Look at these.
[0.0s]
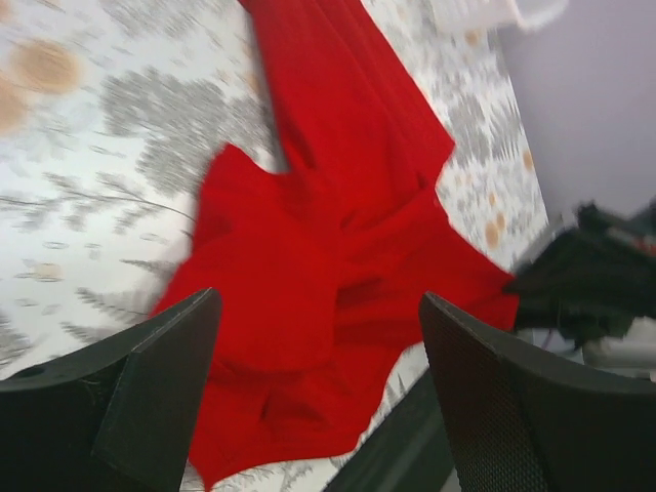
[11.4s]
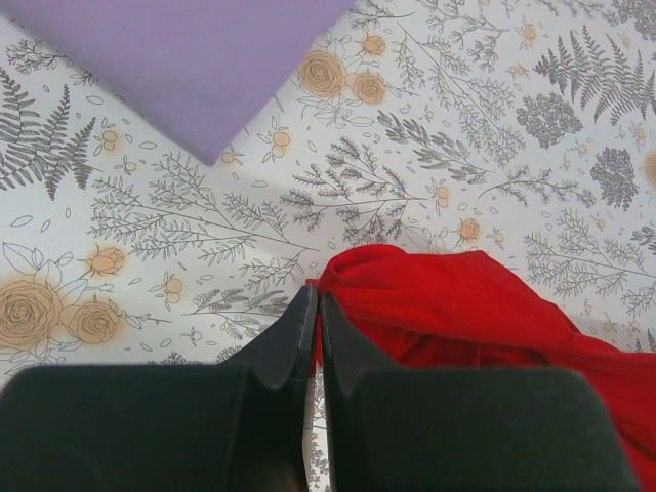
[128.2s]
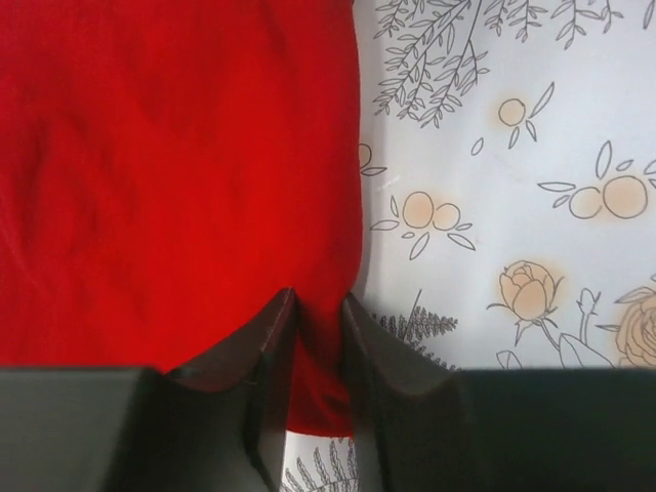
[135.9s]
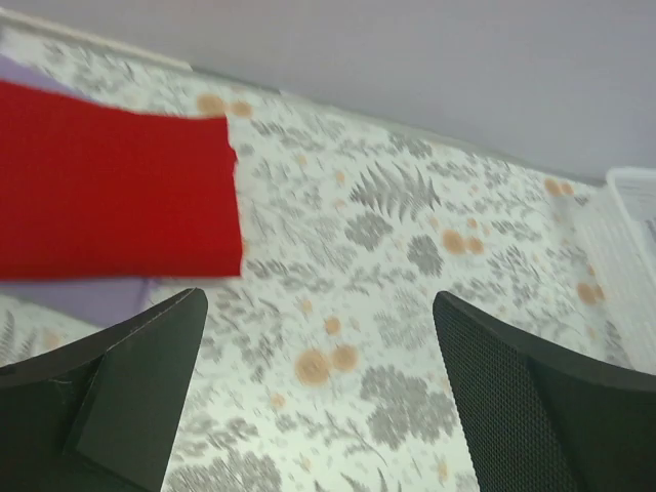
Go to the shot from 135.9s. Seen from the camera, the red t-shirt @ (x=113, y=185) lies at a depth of 398 mm.
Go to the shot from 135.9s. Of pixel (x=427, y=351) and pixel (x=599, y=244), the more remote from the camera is pixel (x=599, y=244).
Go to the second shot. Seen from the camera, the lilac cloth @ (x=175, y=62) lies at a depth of 268 mm.
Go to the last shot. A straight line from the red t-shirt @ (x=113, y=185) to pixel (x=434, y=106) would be 479 mm long.
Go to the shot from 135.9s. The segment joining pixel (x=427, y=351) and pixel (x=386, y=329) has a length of 61 mm.
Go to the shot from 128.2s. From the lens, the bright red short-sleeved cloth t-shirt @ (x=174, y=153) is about 165 mm away.
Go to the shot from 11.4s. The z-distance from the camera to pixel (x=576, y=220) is 366 mm.
